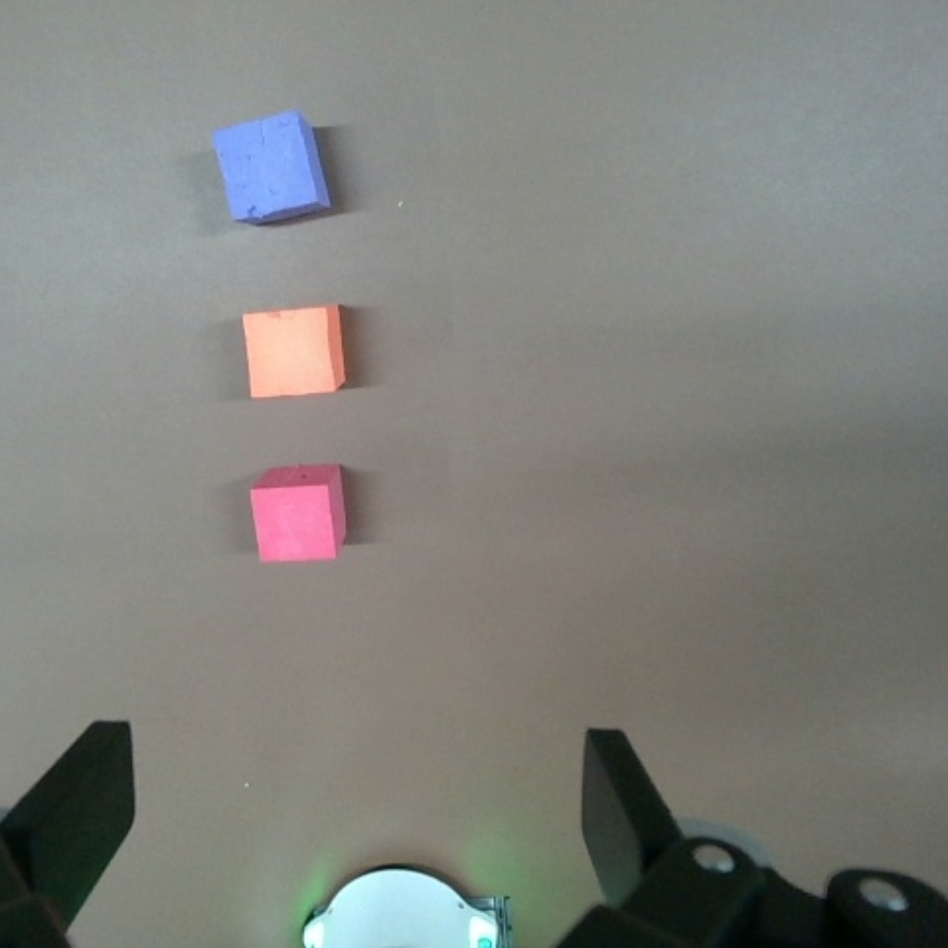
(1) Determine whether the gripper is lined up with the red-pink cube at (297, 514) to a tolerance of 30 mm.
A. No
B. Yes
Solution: A
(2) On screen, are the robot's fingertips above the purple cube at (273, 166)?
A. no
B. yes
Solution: A
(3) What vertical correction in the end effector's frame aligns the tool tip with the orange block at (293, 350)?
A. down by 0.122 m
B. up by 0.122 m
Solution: B
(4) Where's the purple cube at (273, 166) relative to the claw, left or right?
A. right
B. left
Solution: B
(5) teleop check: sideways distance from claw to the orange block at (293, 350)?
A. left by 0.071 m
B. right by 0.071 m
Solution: A
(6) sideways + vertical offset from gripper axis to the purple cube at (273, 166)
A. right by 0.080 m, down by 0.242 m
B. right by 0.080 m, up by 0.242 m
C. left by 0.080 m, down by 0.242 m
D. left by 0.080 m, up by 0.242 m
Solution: D
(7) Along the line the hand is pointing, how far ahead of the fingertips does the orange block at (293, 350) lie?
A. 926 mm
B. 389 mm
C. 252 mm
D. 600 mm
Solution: B
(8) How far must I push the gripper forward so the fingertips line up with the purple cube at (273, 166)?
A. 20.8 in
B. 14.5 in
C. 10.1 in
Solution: B
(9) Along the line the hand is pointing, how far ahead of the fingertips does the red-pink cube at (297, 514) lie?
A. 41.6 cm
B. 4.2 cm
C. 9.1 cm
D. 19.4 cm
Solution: A
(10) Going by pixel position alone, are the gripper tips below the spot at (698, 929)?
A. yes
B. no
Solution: B
